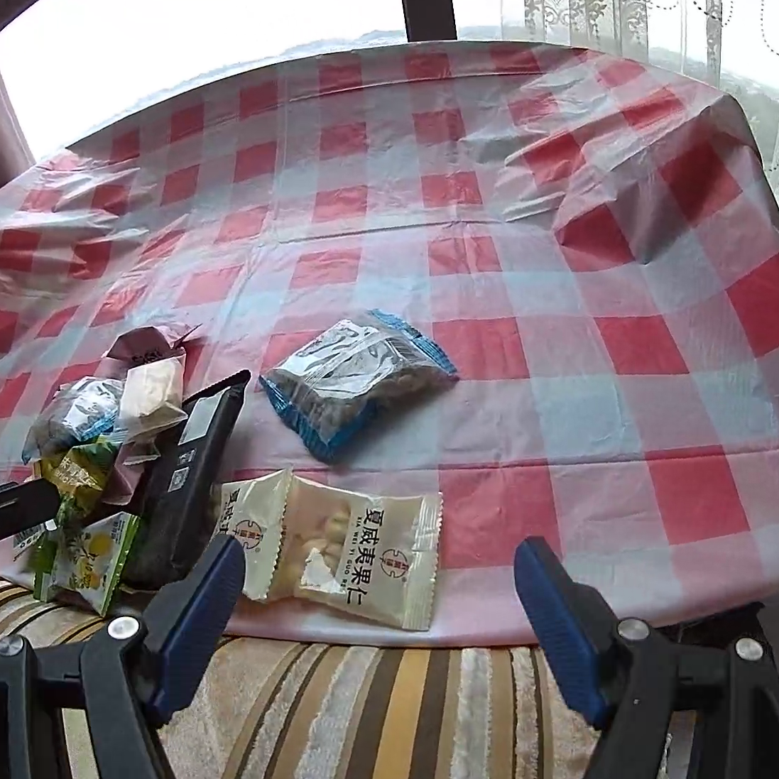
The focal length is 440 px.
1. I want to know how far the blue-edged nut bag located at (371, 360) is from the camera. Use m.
Roughly 0.236 m.
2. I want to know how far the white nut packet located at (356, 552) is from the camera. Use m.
Roughly 0.181 m.
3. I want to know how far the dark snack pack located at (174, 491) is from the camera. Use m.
Roughly 0.199 m.
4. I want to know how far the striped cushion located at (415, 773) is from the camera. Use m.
Roughly 0.098 m.
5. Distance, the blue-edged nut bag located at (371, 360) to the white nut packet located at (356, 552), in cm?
The distance is about 10.6 cm.
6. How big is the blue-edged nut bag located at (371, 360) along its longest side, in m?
I'd put the blue-edged nut bag located at (371, 360) at 0.098 m.
